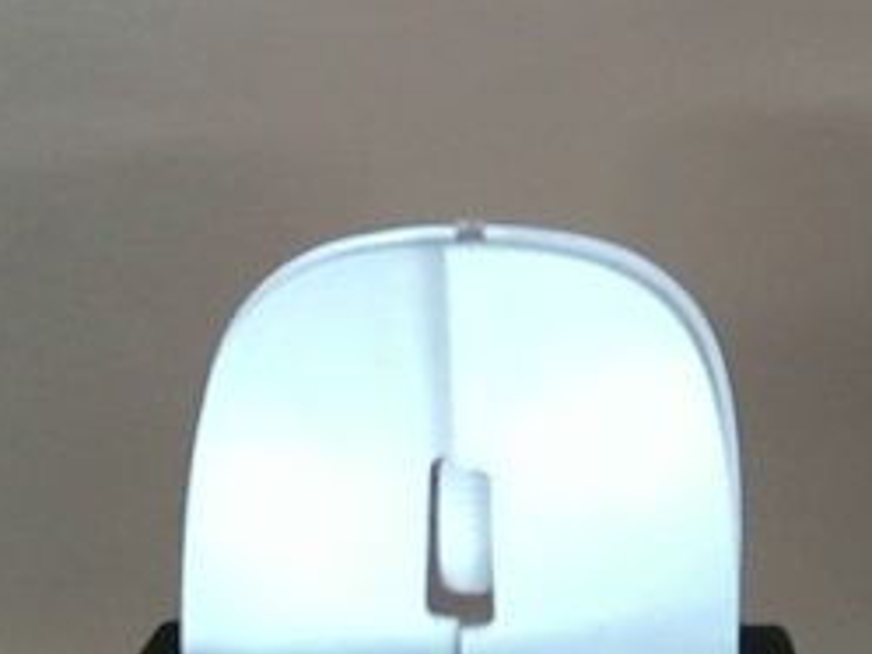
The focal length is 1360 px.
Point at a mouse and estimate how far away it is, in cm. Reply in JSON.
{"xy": [467, 522], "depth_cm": 14.3}
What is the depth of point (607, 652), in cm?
14.4
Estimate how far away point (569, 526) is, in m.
0.143
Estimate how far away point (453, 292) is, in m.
0.141
